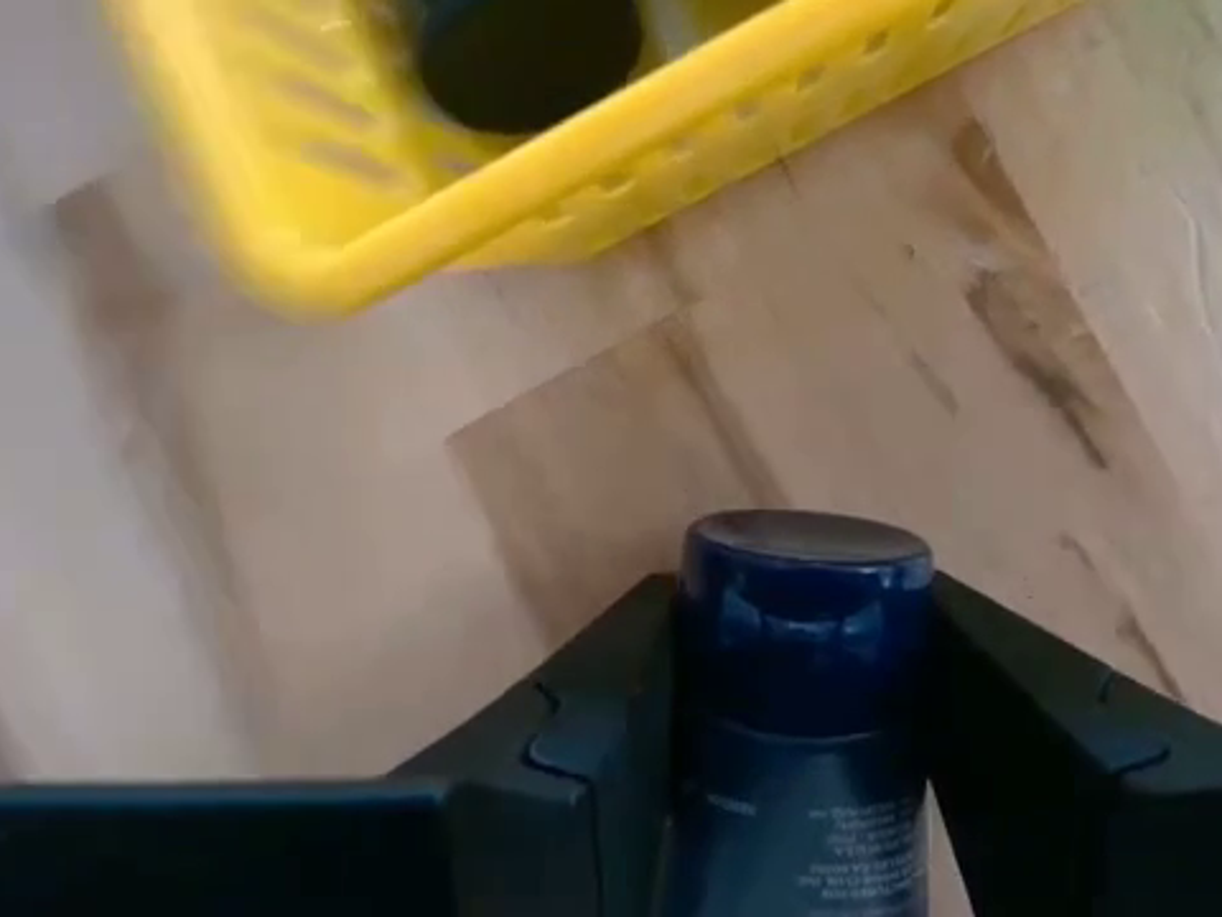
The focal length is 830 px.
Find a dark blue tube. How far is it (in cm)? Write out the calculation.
Location: (800, 836)
Edges: (679, 713), (913, 718)
Size in the image = √((913 - 679)² + (718 - 713)²) = 234 px
Physical size ≈ 2.4 cm
Depth = focal length × physical size / size in the image = 830 × 2.4 / 234 = 8.5 cm
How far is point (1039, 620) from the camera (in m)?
0.112
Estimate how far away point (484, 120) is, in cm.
10.1
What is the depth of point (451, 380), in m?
0.121
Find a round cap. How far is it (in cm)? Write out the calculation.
Location: (800, 582)
Edges: (680, 614), (924, 633)
Size in the image = √((924 - 680)² + (633 - 614)²) = 245 px
Physical size ≈ 2.6 cm
Depth = focal length × physical size / size in the image = 830 × 2.6 / 245 = 8.8 cm
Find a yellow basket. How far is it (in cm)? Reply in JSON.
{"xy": [365, 194], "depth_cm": 8.1}
